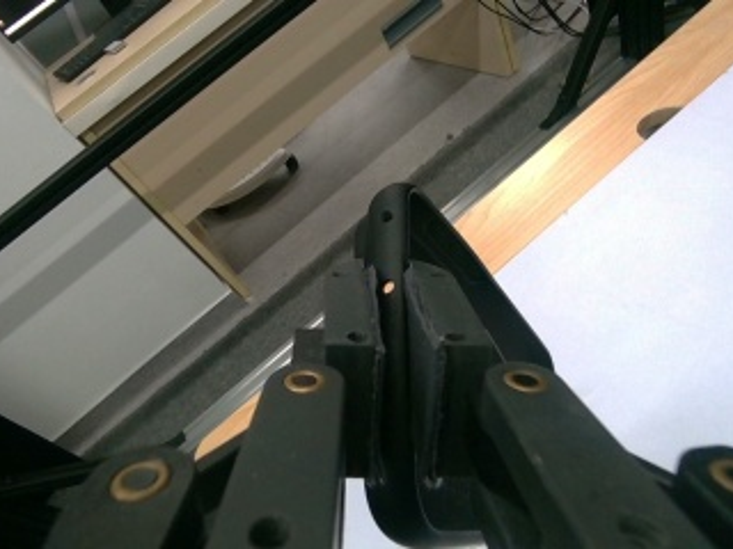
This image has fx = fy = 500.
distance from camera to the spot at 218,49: 888 mm
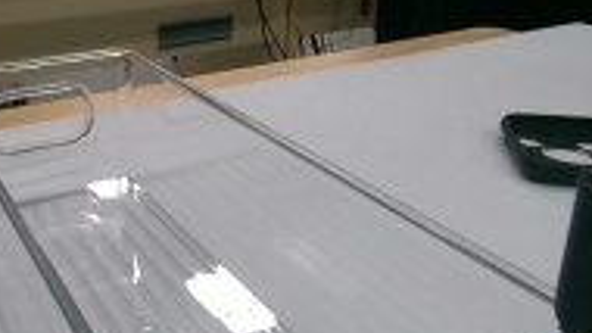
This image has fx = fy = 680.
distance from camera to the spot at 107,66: 319 mm
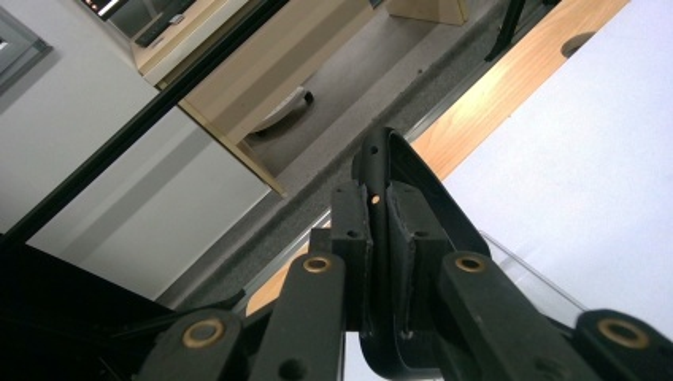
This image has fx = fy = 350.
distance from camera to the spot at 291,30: 1245 mm
